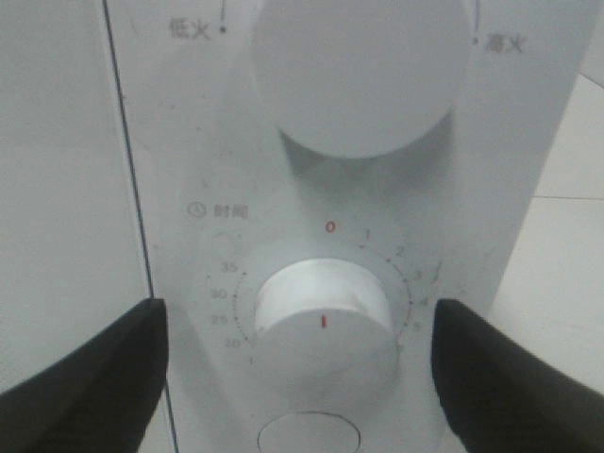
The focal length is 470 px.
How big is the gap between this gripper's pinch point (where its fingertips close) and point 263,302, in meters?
0.012

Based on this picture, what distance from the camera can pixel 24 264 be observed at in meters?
0.123

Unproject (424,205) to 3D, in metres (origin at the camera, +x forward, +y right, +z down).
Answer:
(0.114, 0.029, -0.001)

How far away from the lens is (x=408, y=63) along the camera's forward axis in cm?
8.3

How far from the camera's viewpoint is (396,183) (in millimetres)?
110

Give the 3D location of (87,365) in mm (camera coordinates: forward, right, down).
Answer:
(82, -37, 27)

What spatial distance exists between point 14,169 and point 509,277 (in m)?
0.293

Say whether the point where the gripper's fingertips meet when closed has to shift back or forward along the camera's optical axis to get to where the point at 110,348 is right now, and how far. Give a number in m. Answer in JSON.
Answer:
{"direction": "back", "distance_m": 0.032}

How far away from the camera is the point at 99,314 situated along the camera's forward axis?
0.429 ft

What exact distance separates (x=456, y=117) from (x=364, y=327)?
5.4 centimetres

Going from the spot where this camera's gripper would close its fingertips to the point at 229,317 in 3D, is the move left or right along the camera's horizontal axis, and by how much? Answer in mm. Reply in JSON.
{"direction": "left", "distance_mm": 20}

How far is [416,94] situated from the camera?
0.086 meters

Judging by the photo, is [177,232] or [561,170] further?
[561,170]

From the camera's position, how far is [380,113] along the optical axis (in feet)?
0.287

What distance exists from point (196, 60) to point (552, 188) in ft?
1.342

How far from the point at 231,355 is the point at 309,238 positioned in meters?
0.047

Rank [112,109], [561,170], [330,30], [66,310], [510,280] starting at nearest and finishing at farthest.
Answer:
1. [330,30]
2. [112,109]
3. [66,310]
4. [510,280]
5. [561,170]

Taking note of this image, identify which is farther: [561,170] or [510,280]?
[561,170]

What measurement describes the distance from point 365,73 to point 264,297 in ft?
0.213

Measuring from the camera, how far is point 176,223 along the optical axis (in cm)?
11.5

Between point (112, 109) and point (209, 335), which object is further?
point (209, 335)

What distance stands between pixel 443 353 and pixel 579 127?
21.34 inches

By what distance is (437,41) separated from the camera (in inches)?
3.20

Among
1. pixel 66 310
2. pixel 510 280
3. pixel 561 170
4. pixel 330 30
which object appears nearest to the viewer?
pixel 330 30

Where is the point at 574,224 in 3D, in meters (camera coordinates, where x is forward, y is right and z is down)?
(0.375, 0.215, 0.013)

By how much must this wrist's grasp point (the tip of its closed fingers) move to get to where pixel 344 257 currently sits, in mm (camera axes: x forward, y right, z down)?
(0, 11, -19)

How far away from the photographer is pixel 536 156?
0.109 m
